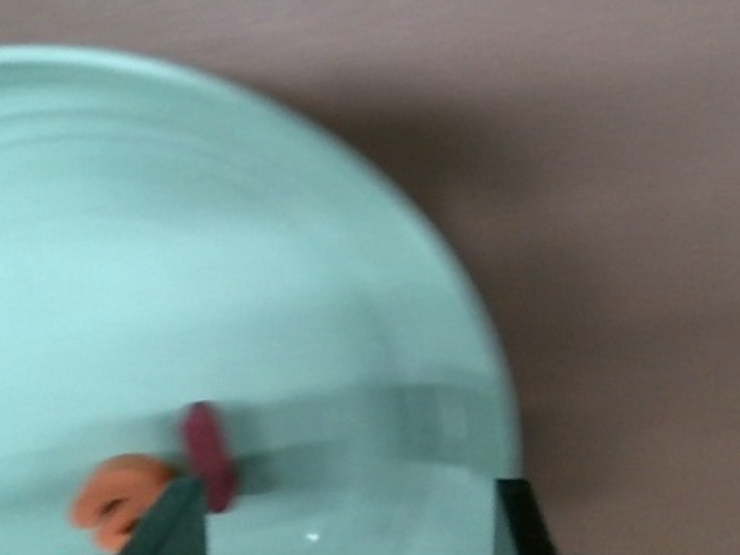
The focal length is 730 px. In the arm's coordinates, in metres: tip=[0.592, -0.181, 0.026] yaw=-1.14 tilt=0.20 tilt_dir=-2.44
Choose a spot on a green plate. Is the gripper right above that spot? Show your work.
Green plate: pixel (51, 246)
Spot straight below the gripper: (349, 451)
Gap right in the picture: about -0.067 m
Gap up in the picture: about 0.057 m
Picture right, in the arm's axes = (cos(yaw), sin(yaw)) = (cos(-1.14), sin(-1.14)) = (0.418, -0.909)
Picture up, in the arm's axes = (-sin(yaw), cos(yaw)) = (0.909, 0.418)
Move = gap right * picture right + gap up * picture up = -0.067 * (0.418, -0.909) + 0.057 * (0.909, 0.418) = (0.024, 0.085) m
Target = tip + move = (0.592, -0.181) + (0.024, 0.085) = (0.616, -0.096) m
Distance to move = sqrt(0.024^2 + 0.085^2) = 0.088 m
Lined up (within 0.02 m)? 0.088 >= 0.02, so no
